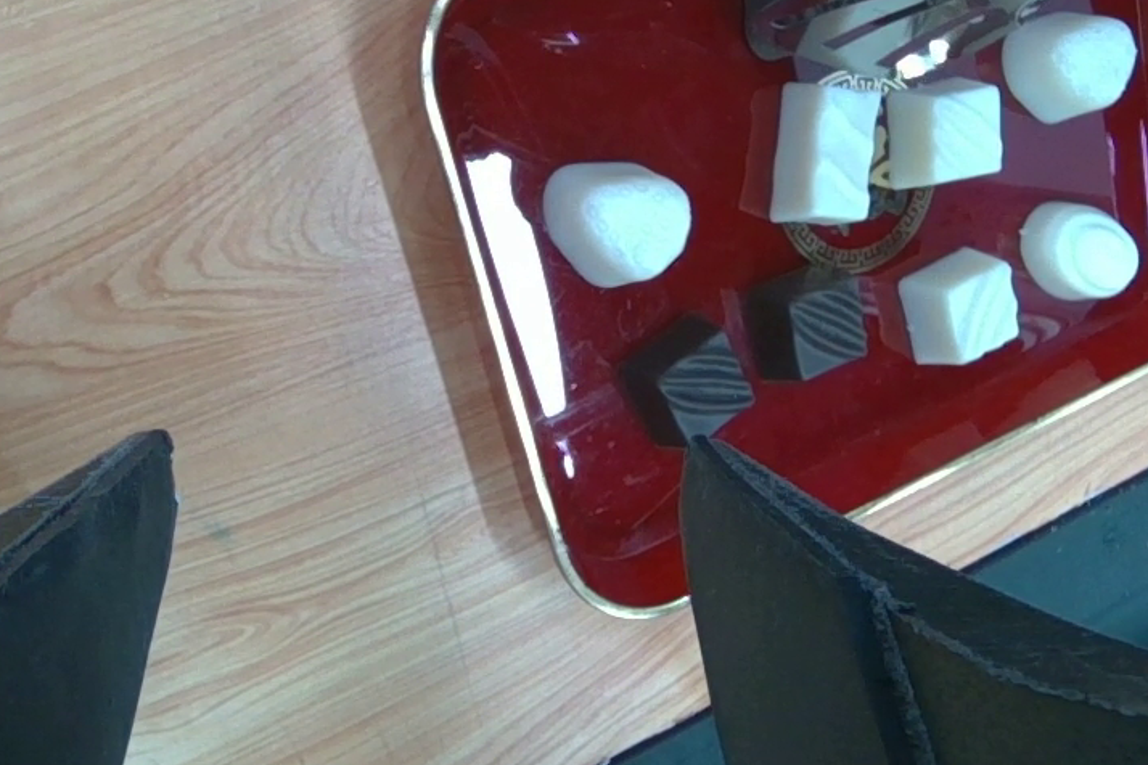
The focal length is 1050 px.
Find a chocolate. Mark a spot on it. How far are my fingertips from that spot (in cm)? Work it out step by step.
Where the fingertips would meet: at (425, 469), depth ≈ 14.9 cm
Chocolate: at (684, 376), depth ≈ 25.8 cm
Ahead = object depth − fingertip depth = 25.8 − 14.9 = 10.9 cm
Right of the fingertips ≈ 6.3 cm
Down from the fingertips ≈ -0.9 cm
Distance = √(ahead² + right² + down²) = √(10.9² + 6.3² + (-0.9)²) = 12.6 cm
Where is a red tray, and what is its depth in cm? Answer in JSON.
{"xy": [590, 66], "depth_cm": 25.2}
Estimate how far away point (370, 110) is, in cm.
23.8
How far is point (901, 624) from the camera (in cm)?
8.2
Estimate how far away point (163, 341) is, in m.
0.23
